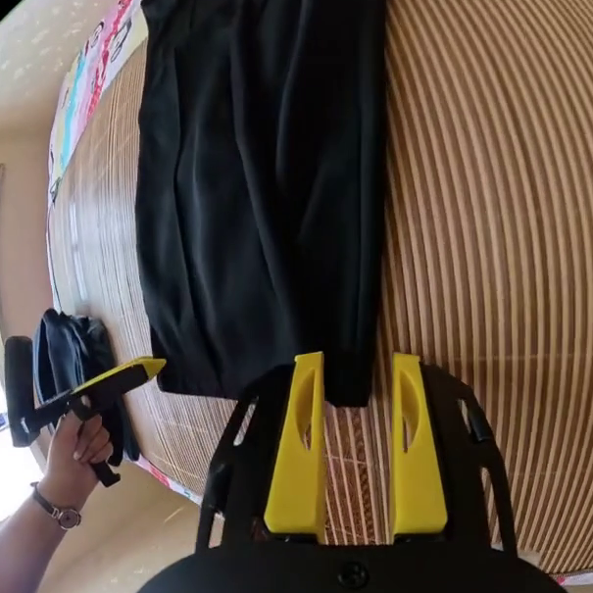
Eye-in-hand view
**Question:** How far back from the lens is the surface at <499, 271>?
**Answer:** 10 centimeters

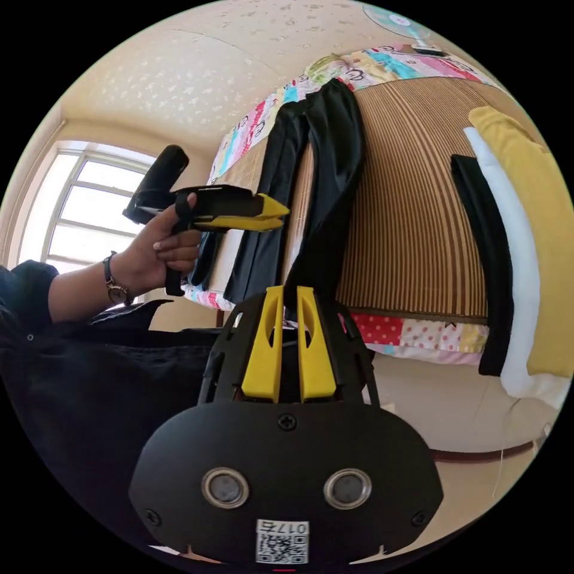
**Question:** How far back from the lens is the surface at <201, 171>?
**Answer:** 152 centimeters

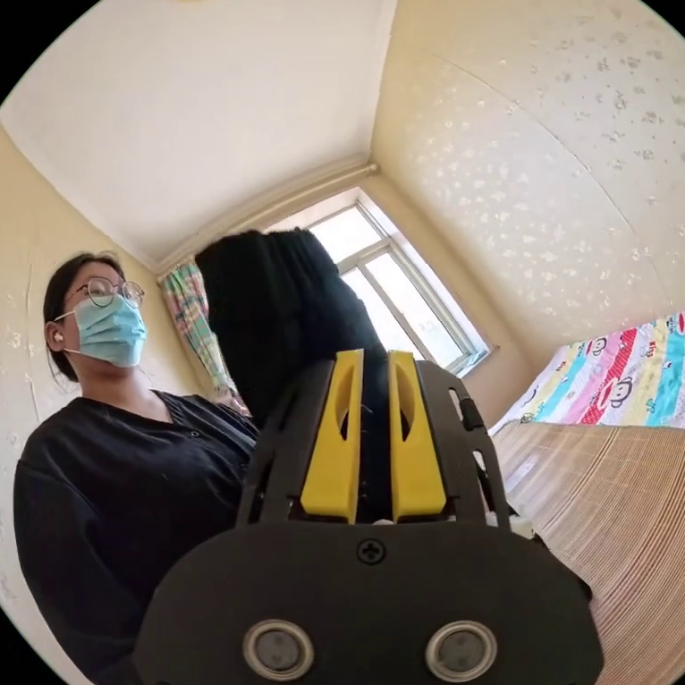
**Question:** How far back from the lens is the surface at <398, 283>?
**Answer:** 237 centimeters

